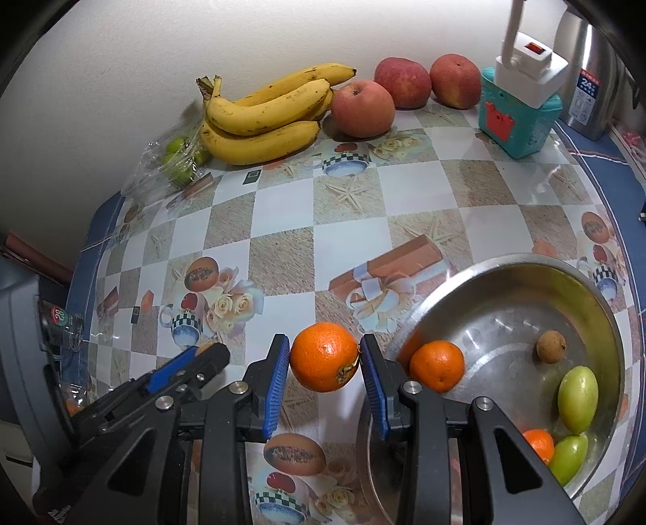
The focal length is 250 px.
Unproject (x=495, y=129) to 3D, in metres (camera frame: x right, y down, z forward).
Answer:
(0.191, -0.163, 0.186)

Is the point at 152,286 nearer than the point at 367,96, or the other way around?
the point at 367,96

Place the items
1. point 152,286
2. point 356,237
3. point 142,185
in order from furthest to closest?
point 142,185 → point 152,286 → point 356,237

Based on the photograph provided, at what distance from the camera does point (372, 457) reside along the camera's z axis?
123 millimetres

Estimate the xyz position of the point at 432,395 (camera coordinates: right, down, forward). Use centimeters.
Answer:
(3.7, 3.9, 7.0)

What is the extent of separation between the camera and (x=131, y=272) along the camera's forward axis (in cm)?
29.7

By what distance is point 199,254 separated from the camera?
0.258 meters

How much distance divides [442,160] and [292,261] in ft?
0.597

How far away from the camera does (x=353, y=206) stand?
0.219m

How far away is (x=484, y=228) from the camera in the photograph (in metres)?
0.176

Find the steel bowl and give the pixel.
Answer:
(605, 319)

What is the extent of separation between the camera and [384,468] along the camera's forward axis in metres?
0.125

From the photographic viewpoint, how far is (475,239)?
6.95 inches

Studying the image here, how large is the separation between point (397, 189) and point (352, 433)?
0.211 m

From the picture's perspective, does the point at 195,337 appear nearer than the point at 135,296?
Yes

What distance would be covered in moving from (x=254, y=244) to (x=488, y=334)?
22.3cm

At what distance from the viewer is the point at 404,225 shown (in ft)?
0.653

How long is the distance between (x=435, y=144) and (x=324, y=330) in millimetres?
233

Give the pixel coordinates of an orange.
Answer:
(324, 358)
